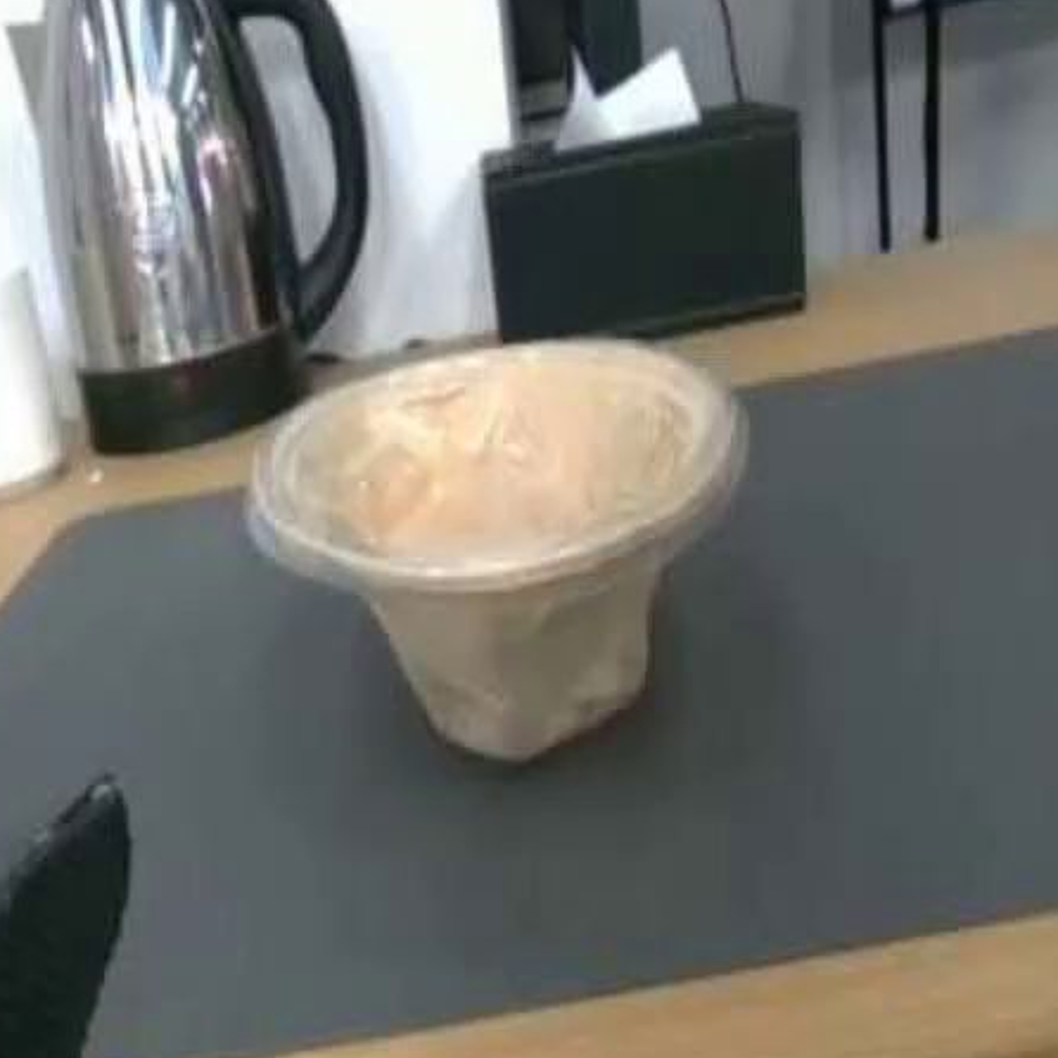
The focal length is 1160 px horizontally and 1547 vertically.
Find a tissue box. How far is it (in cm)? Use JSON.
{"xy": [658, 233], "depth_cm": 72.7}
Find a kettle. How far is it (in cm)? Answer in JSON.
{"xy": [198, 304], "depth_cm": 71.1}
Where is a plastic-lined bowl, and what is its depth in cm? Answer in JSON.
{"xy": [506, 494], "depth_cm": 43.4}
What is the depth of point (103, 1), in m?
0.670
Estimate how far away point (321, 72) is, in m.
0.746
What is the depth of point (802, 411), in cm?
57.7
